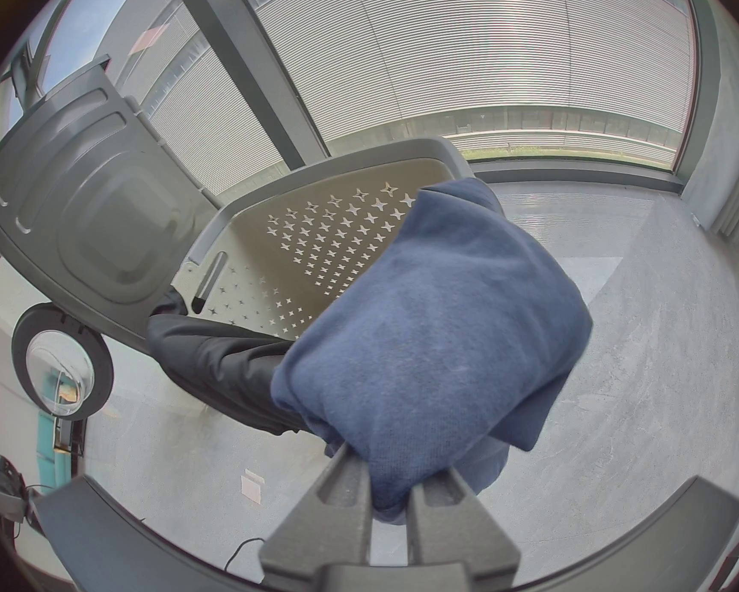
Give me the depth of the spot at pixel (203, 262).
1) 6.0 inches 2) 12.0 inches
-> 2)
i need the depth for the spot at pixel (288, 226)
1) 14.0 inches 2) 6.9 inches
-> 1)
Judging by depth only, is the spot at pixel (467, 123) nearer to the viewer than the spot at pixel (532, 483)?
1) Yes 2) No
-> 2)
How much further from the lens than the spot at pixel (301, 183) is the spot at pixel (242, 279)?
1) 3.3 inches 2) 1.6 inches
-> 1)
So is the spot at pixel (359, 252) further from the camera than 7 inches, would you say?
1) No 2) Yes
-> 2)
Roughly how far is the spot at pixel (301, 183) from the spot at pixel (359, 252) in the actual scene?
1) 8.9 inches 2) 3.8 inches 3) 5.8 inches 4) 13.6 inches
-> 3)
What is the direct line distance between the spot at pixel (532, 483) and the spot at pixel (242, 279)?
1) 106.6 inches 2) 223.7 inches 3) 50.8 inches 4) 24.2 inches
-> 4)
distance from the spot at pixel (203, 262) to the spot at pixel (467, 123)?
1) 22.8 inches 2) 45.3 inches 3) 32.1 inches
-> 3)
